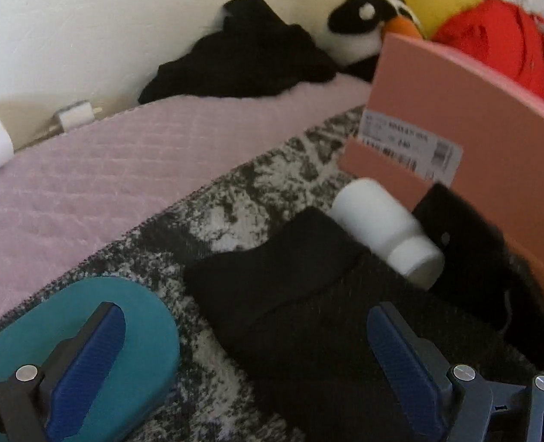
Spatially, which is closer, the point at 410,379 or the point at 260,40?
the point at 410,379

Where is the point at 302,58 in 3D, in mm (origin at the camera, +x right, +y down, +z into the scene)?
(52, -255, 465)

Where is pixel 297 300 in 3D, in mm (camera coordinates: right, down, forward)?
(13, 38, 151)

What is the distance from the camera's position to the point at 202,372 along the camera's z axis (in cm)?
13.4

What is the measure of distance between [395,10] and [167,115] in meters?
0.489

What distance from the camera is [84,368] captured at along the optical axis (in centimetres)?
6.7

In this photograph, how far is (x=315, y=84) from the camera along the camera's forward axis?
1.547ft

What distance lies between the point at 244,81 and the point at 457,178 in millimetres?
286

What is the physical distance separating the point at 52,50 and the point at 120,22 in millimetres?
97

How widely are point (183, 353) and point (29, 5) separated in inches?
15.38

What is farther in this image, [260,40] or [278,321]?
[260,40]

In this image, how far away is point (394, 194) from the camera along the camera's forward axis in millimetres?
263

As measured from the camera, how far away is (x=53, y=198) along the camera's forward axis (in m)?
0.206

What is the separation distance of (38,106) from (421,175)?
424mm

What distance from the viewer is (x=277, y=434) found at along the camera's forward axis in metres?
0.120

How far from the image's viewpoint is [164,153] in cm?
26.8

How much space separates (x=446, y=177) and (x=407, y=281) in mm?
121

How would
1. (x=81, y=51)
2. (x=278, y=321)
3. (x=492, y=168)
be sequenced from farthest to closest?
(x=81, y=51)
(x=492, y=168)
(x=278, y=321)

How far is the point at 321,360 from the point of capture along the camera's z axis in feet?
0.436

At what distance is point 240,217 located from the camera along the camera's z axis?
217 millimetres

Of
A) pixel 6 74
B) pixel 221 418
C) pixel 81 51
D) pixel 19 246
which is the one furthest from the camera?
pixel 81 51

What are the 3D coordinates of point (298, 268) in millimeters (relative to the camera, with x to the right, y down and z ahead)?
(13, 24, 164)

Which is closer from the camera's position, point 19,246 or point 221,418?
point 221,418
